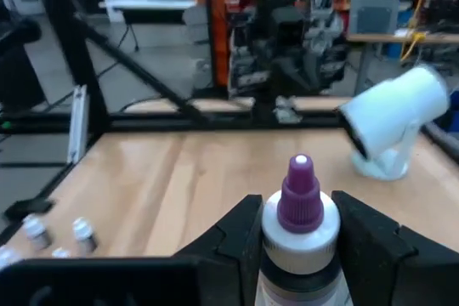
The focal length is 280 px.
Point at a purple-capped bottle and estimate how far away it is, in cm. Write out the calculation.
Location: (300, 216)
Opposite edges: (263, 229), (338, 229)
Size in pixels = 338 - 263 = 75 px
Real size ≈ 2.4 cm
Distance = focal length × real size / size in pixels = 280 × 2.4 / 75 = 9.0 cm
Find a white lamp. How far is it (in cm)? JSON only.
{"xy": [385, 114], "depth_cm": 42.3}
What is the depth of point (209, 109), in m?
0.674
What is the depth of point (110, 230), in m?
0.381
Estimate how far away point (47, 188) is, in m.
0.447
